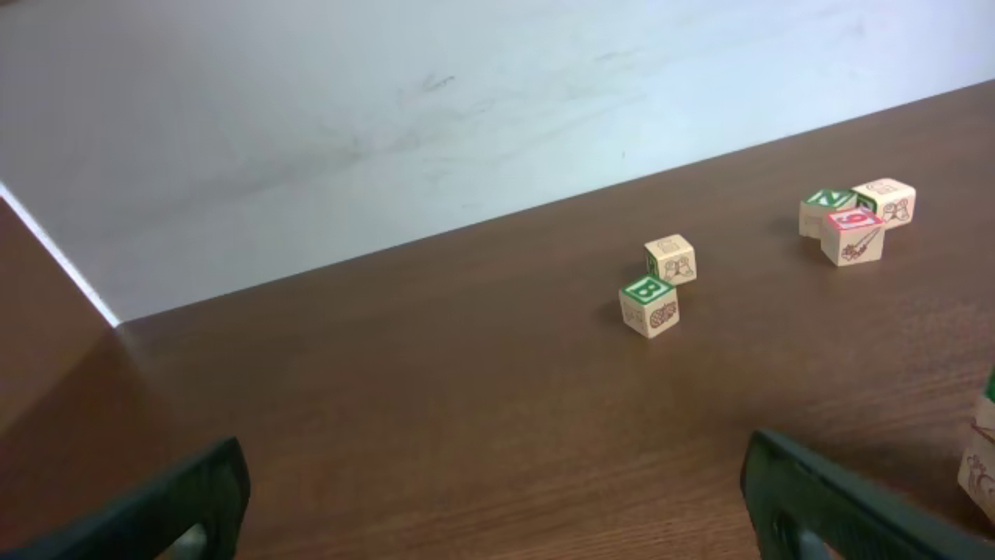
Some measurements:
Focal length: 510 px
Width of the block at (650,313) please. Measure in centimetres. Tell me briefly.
About 4.3 cm across.
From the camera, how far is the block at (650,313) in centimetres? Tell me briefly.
35.6 cm, roughly.
